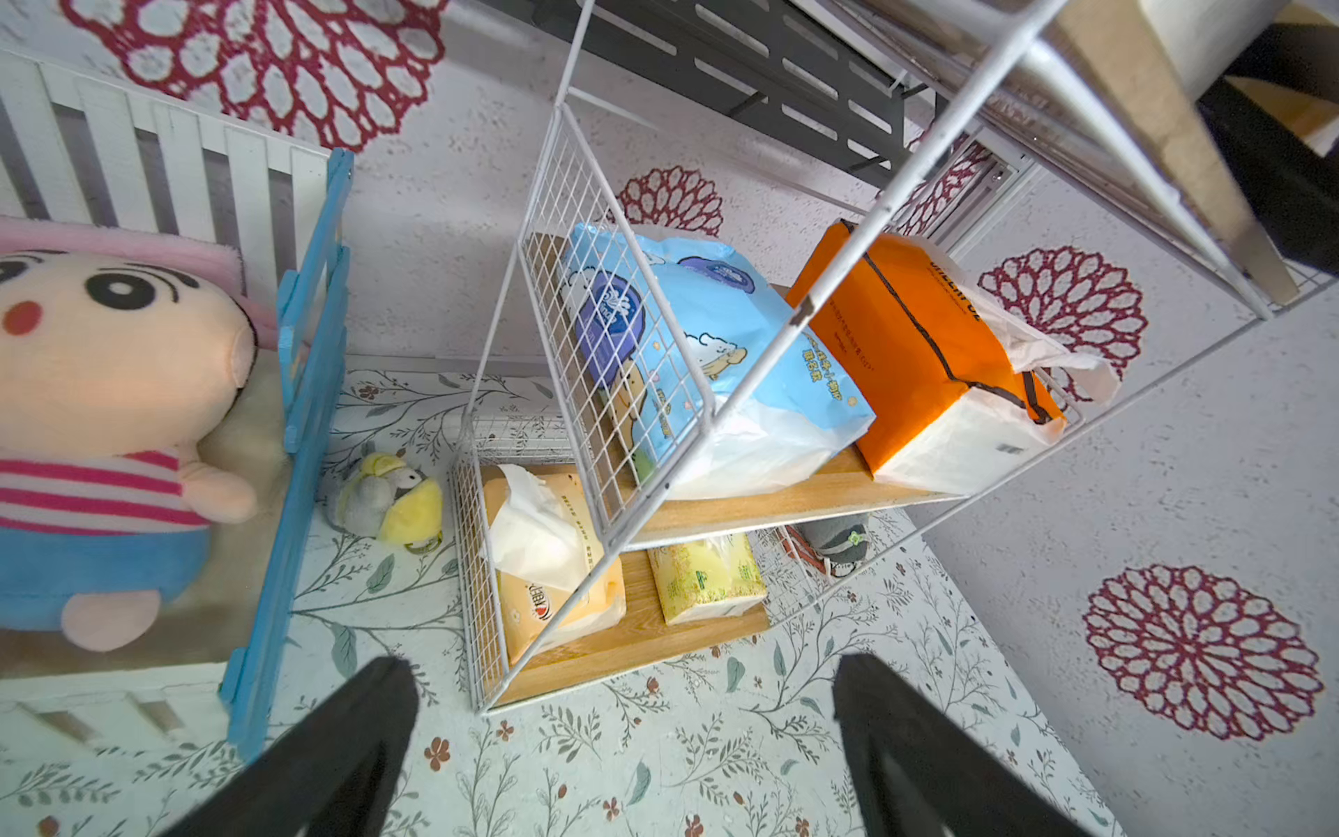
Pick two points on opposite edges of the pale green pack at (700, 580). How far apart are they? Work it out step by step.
True size ≈ 10.3 cm
Endpoints: (656, 589), (759, 569)
Apparent size = √((759 − 656)² + (589 − 569)²) = 105 px
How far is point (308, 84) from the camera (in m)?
0.327
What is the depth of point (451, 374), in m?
0.514
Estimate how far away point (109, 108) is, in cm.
25.9
